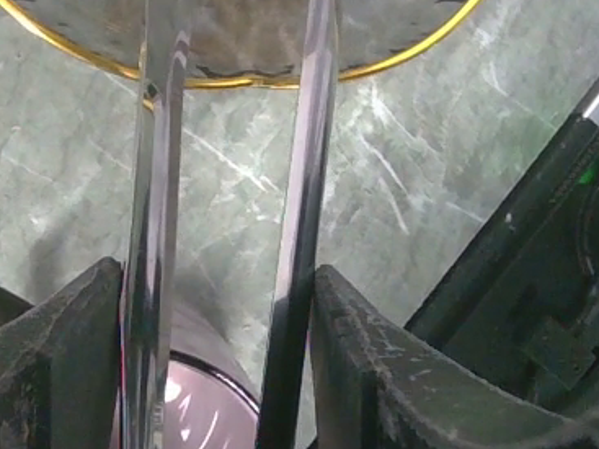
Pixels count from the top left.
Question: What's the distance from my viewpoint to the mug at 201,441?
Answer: 181 mm

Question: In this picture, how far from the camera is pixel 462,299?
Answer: 282 mm

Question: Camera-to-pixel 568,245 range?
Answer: 285 mm

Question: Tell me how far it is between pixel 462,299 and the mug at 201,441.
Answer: 137 mm

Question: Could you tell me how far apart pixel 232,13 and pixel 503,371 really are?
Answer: 176 mm

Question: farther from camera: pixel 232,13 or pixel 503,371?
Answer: pixel 503,371

